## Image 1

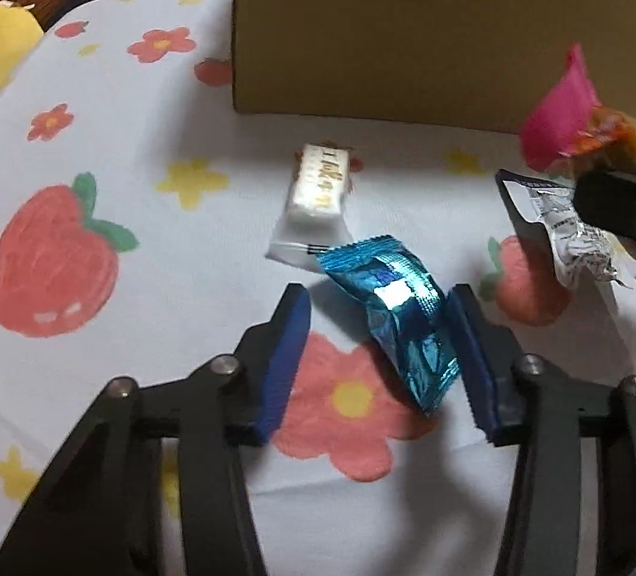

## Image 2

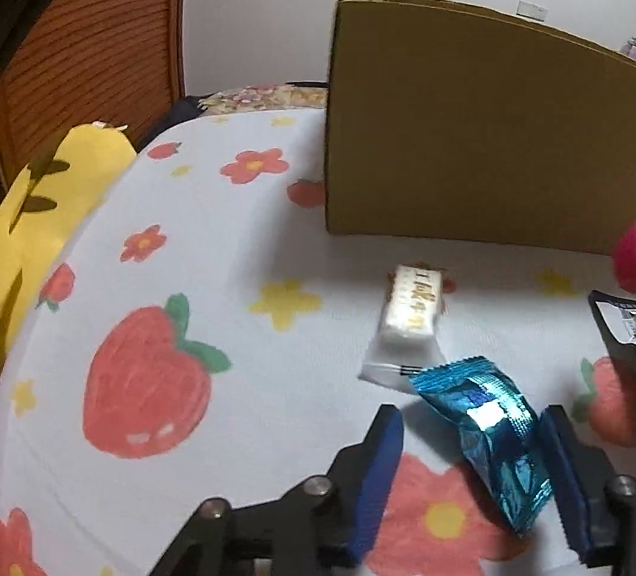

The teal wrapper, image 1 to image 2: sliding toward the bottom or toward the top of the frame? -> Toward the bottom.
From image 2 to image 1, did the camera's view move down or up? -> Down.
